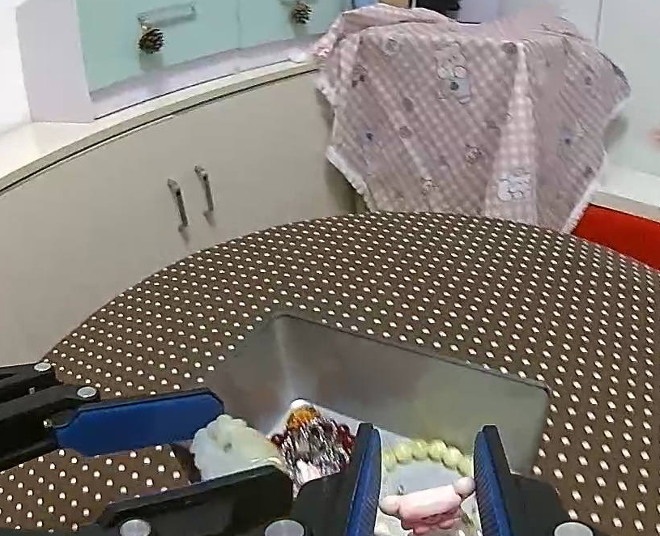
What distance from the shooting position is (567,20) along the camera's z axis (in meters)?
1.334

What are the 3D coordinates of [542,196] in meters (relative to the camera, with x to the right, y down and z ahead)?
(0.452, -0.163, 1.008)

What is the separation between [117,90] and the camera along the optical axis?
2.758 ft

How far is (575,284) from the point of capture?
1.180 feet

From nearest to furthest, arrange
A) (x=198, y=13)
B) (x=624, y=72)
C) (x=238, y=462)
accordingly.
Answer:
(x=238, y=462) < (x=198, y=13) < (x=624, y=72)

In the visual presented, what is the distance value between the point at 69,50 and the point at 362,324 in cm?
81.3

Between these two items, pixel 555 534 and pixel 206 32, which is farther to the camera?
pixel 206 32

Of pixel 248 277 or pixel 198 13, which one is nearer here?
pixel 248 277

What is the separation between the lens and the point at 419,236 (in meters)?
0.446

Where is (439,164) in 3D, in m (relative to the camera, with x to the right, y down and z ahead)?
(0.235, -0.230, 1.072)

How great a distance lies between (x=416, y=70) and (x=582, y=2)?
0.768m

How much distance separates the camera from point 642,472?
21.1 cm

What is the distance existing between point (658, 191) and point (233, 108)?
3.961ft

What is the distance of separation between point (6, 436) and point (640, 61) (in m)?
1.691

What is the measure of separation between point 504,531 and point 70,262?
823mm

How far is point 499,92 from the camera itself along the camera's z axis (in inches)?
36.05

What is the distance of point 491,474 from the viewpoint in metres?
0.092

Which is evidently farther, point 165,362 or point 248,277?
point 248,277

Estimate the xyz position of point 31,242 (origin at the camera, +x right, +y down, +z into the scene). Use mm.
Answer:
(-472, -51, 687)

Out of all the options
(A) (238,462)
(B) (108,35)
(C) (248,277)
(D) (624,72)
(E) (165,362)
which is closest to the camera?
(A) (238,462)

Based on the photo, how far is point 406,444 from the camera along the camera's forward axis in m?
0.243

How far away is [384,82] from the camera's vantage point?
42.55 inches

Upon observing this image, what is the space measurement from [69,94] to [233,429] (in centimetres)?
93.1
